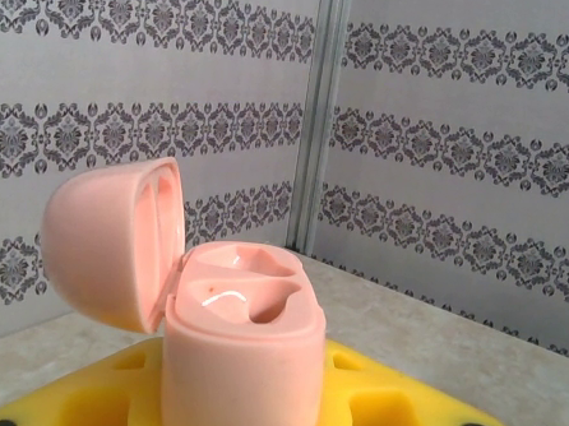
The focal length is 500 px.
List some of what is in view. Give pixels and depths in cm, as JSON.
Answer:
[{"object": "pink charging case", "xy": [243, 374], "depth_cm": 5.7}]

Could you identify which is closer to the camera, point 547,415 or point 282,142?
point 547,415

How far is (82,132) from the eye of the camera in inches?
19.92

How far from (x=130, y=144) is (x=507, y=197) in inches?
20.15

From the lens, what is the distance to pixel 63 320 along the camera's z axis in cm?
53.7

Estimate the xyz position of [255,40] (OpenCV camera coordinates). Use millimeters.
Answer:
(-41, -244, 697)

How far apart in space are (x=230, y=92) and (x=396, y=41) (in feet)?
0.902

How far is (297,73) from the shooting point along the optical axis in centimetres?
80.3

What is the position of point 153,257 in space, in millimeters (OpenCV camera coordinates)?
(-21, 7, 79)

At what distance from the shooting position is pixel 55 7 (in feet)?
1.460

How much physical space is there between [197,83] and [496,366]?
1.589 ft

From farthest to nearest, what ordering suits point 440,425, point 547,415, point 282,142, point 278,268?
point 282,142 > point 547,415 > point 278,268 > point 440,425

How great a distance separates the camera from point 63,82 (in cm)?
47.4

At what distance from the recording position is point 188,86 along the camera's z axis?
0.614 m

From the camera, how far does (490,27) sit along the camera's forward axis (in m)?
0.694

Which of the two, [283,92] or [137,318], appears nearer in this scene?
[137,318]

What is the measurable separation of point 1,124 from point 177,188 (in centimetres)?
42.3

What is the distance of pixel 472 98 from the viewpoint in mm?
724
